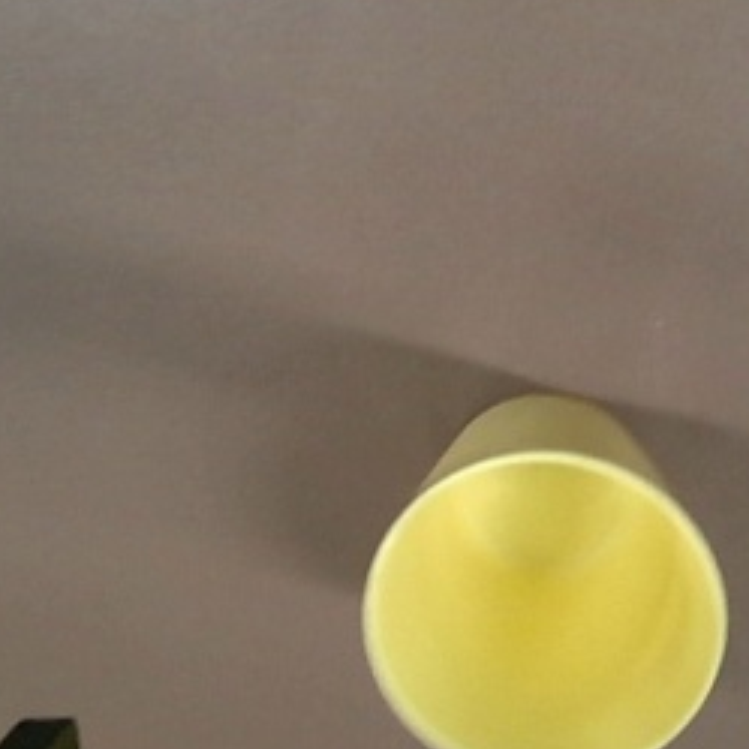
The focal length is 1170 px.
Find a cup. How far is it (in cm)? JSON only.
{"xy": [548, 591], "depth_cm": 32.2}
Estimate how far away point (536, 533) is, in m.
0.33
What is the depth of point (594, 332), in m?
0.31
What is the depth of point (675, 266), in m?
0.31
